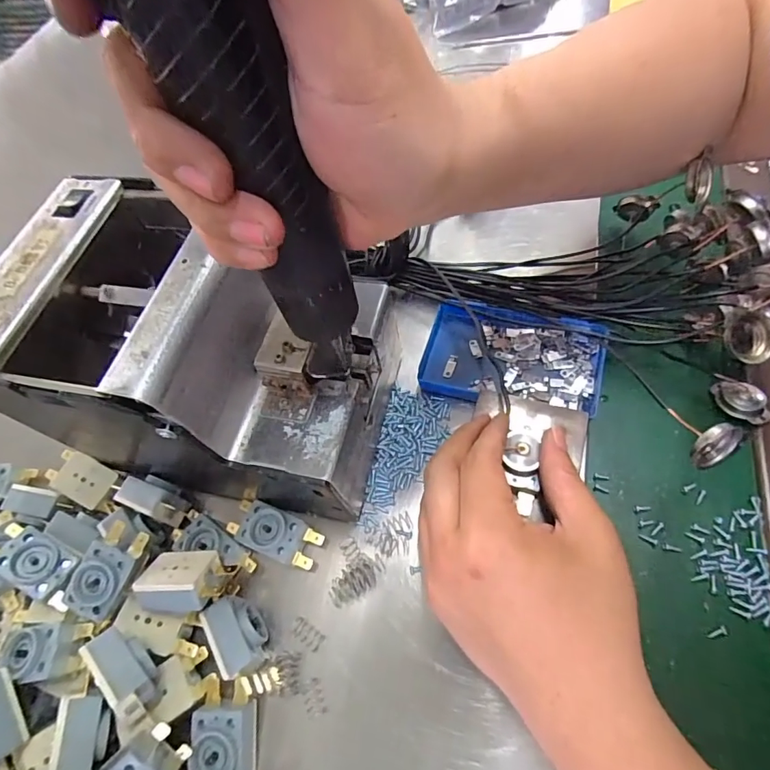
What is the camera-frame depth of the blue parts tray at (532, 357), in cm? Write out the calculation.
Edges: (424, 348), (602, 375)
True size parallel to the image plane ≈ 12.5 cm
Size in pixels = √((602 − 424)² + (375 − 348)²) = 180 px
Focal length ≈ 460 px
Distance from the camera = focal length × true size ÷ size in pixels = 460 × 12.5 ÷ 180 = 31.9 cm
